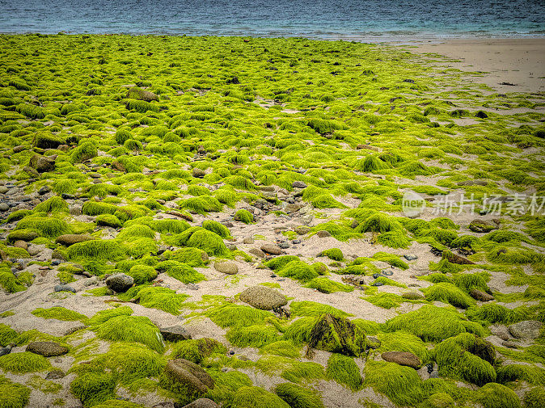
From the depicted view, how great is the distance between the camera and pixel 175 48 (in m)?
25.5

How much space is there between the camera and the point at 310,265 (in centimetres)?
520

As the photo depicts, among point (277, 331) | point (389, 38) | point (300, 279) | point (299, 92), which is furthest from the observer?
point (389, 38)

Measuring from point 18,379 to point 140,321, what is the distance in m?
1.19

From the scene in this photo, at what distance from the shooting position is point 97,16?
53138mm

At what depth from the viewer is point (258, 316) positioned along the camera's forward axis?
4174mm

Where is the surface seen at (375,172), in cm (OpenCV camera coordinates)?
(242, -74, 834)

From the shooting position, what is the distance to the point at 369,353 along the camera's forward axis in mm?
3722

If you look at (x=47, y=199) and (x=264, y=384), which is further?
(x=47, y=199)

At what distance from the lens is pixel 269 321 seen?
4.16 metres

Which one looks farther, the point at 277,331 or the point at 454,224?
the point at 454,224

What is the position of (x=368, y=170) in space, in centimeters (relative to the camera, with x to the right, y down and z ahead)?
(227, -79, 843)

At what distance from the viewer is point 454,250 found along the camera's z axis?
5612 millimetres

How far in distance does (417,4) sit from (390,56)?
234 ft

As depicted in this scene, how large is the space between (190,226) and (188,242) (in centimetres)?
57

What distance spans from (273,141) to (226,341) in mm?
6987

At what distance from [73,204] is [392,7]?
79984 millimetres

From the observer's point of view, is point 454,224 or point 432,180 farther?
point 432,180

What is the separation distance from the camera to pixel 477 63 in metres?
19.9

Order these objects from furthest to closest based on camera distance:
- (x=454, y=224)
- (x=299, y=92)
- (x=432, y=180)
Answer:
(x=299, y=92), (x=432, y=180), (x=454, y=224)

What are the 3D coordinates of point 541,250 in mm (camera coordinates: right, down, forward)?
(4084, 701, 5500)

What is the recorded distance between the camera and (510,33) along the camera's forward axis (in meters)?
31.5

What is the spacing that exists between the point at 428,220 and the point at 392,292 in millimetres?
2253
